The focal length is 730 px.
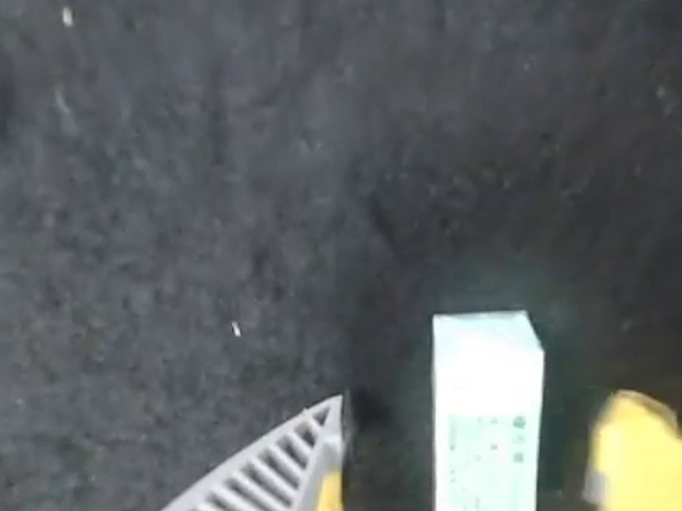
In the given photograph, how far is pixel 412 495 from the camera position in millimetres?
161

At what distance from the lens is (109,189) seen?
14.0cm

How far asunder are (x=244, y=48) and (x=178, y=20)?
0.01 meters

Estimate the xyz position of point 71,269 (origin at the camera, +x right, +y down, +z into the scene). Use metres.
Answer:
(-0.052, 0.003, 0.146)

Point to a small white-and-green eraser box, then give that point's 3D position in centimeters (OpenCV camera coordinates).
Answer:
(487, 492), at (2.5, 4.1, 12.4)

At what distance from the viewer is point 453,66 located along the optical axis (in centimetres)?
12.8

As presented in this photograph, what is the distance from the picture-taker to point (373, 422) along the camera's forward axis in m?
0.15

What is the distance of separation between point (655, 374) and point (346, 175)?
0.08 meters

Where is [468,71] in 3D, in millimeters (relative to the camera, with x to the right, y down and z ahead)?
(23, -33, 129)

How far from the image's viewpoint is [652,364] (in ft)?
0.48

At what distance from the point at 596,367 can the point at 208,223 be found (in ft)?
0.27

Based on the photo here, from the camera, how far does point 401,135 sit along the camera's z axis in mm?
133

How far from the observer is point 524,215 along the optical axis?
13.7 centimetres

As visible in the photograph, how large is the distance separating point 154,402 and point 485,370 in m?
0.07

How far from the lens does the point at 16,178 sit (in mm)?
141
